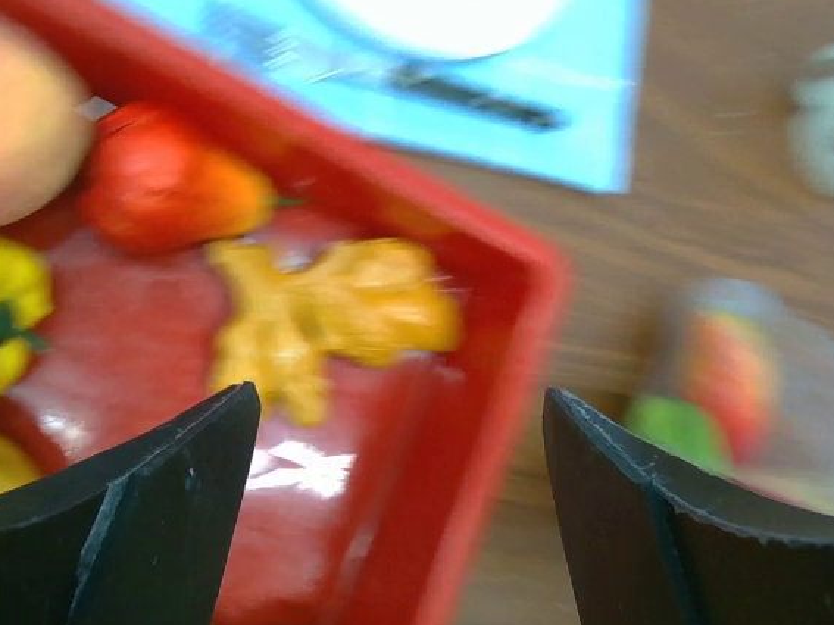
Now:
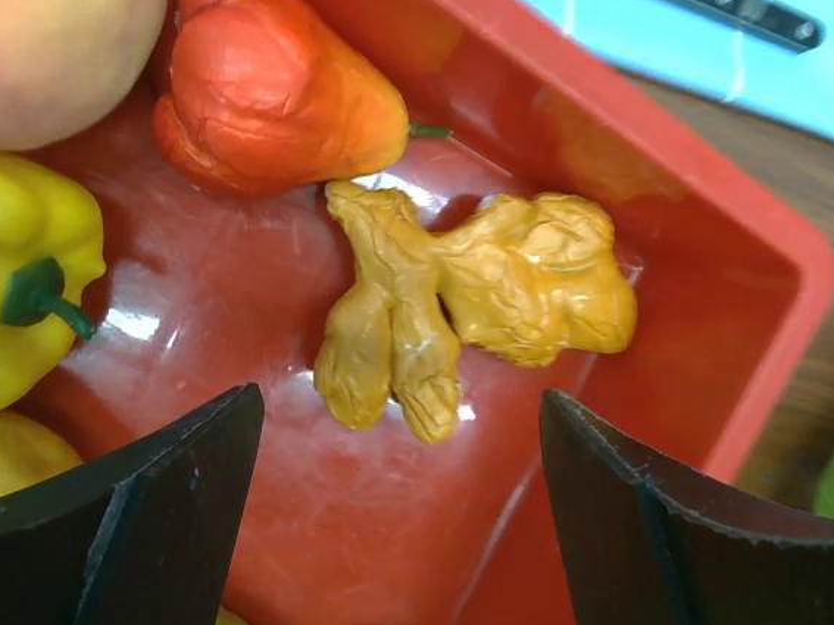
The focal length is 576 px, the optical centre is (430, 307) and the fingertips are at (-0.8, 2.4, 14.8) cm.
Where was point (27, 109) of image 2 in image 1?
out of view
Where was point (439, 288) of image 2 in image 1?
[302, 312]
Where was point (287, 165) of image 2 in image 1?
[180, 227]
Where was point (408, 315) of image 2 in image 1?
[280, 333]
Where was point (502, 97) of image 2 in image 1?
[330, 176]
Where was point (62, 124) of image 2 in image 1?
[20, 208]
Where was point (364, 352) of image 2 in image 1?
[252, 362]
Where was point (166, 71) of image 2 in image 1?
[92, 172]
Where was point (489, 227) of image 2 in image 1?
[333, 265]
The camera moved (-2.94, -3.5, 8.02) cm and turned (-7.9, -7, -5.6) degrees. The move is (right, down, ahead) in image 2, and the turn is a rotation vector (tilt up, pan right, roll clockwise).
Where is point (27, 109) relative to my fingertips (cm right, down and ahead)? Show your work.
Match in image 1: out of view, so can't triangulate
Depth: about 12.9 cm
Right of the camera: about -9.2 cm
Down from the camera: about -4.5 cm
Offset = (right, down, depth) - fingertips = (-9.2, -4.5, 12.9) - (-0.8, 2.4, 14.8) = (-8.4, -6.9, -1.9) cm
Would the fingertips close on that exact spot? no
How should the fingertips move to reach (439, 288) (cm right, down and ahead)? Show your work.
Match in image 1: (302, 312)
Lens distortion: small
Corrected for the turn = (302, 312) rotated by (7.9, 7, 5.6) degrees = (377, 224)
Disparity in y = 224 - 288 = -64 px
Pixels from centre = 224 - 307 = -83 px
Depth = (focal length * move down - pixels from centre * move ahead) / disparity = (576 * (-3.5) - (-83) * 8.02) / (-64) = (-2016 - (-665.66)) / (-64) = -1350.34 / (-64) = 21.1 cm
Right of the camera = (x - centre x) * depth / focal length = (439 - 430) * 21.1 / 576 = 0.3 cm
Down from the camera = (y - centre y) * depth / focal length = (288 - 307) * 21.1 / 576 = -0.7 cm
Offset = (right, down, depth) - fingertips = (0.3, -0.7, 21.1) - (-0.8, 2.4, 14.8) = (1.1, -3.1, 6.3) cm
Would the fingertips close on that exact spot? no
